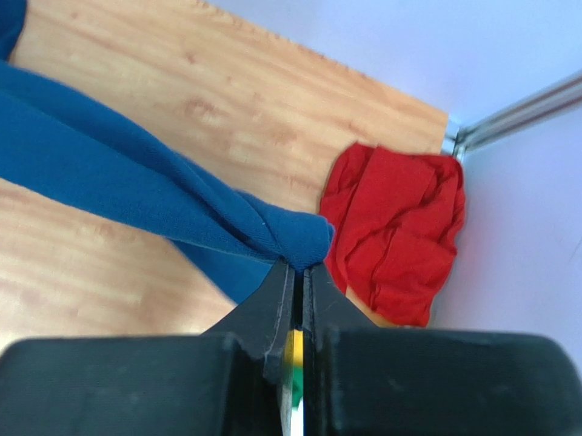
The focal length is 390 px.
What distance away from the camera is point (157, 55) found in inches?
20.45

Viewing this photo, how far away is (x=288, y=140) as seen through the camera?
1.811 ft

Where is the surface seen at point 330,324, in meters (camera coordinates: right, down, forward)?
(0.008, 0.022, 0.081)

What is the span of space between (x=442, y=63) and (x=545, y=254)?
0.275 m

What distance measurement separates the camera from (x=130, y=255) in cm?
48.3

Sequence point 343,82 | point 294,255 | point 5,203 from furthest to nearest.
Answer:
1. point 343,82
2. point 5,203
3. point 294,255

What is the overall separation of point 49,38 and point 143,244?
0.932 feet

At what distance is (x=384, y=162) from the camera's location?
0.545m

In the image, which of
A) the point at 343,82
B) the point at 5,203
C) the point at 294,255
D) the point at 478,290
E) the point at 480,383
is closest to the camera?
the point at 480,383

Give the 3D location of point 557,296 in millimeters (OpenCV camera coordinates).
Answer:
(289, 85, 415)

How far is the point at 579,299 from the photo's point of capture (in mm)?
391

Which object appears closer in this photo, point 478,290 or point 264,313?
point 264,313

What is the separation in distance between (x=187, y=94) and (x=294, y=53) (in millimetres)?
170

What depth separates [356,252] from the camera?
52.5 centimetres

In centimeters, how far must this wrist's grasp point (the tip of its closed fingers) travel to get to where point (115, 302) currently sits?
39.6

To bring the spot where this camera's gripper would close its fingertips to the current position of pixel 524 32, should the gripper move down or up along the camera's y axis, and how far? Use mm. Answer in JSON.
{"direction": "up", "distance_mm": 224}

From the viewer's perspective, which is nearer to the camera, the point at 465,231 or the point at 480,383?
the point at 480,383

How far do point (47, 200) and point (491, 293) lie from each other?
56.5 centimetres

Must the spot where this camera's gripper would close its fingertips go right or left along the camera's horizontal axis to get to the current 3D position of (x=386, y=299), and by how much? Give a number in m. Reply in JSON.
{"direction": "right", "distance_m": 0.128}

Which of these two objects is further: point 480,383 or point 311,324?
point 311,324

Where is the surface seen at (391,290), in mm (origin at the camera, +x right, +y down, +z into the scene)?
(136, 99, 526)

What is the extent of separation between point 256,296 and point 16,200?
0.477m

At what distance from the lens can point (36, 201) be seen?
0.464m

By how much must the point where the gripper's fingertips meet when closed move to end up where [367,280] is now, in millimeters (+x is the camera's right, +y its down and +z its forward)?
(104, 70, 392)

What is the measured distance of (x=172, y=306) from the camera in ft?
1.602

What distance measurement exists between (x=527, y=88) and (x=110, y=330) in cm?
61.5

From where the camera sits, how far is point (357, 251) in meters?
0.525
